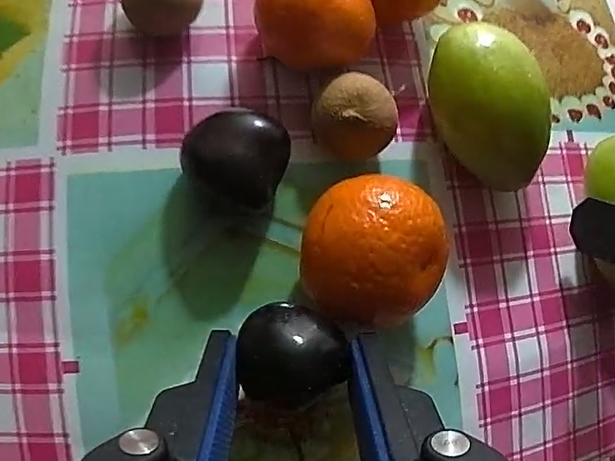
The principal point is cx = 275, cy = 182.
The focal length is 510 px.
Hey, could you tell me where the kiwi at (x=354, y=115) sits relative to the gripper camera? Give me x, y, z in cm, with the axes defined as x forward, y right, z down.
(13.5, 1.8, -2.5)

